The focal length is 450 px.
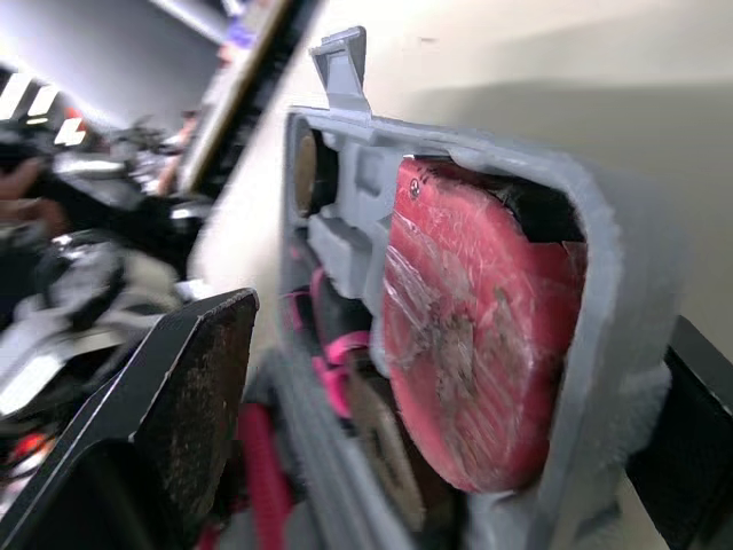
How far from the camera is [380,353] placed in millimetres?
126

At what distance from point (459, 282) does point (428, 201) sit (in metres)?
0.02

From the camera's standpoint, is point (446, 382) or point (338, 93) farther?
point (338, 93)

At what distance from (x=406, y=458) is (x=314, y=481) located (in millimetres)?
79

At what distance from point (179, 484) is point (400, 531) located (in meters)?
0.08

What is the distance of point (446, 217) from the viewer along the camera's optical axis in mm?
83

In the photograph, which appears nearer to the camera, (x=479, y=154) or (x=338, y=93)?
(x=479, y=154)

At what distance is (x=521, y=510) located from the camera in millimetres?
75

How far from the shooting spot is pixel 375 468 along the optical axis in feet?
0.43

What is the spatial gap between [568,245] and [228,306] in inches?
2.33

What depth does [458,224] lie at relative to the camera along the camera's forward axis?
78 mm

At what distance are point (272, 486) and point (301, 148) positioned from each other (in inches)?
6.11

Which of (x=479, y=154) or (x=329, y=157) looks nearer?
(x=479, y=154)

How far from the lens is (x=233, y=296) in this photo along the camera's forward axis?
0.09 metres

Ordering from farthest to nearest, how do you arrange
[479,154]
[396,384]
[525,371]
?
[396,384] → [479,154] → [525,371]

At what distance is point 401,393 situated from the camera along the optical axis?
0.10 meters

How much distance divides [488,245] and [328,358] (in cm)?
10.2

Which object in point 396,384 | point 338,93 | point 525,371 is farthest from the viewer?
point 338,93

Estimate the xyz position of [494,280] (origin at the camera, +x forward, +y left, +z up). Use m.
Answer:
(0.068, -0.020, -0.001)

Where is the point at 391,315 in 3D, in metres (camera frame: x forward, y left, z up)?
(0.110, -0.006, -0.010)

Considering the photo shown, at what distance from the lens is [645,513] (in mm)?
84

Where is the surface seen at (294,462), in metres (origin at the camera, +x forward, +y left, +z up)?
(0.205, 0.032, -0.087)

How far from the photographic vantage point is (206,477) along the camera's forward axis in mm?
70
